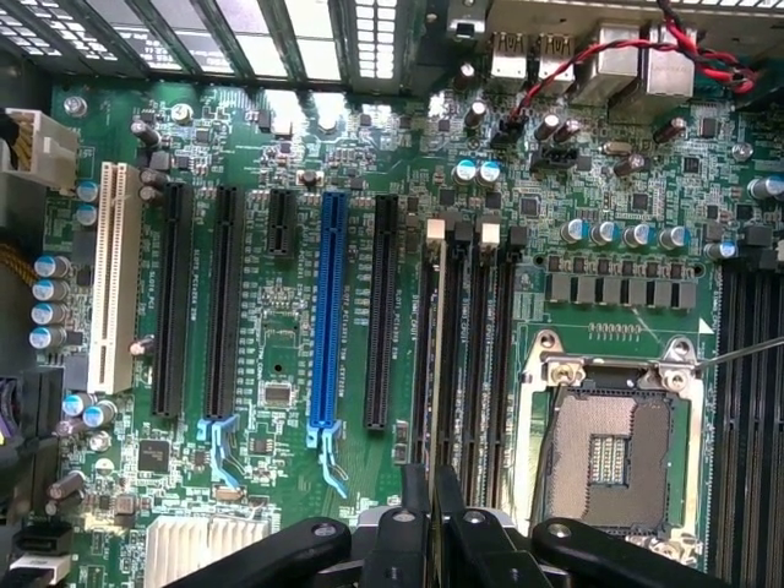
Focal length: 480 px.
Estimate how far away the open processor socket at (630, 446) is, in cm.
20.1
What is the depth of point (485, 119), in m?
0.195
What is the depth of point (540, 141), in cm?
19.6
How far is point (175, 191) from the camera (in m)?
0.184
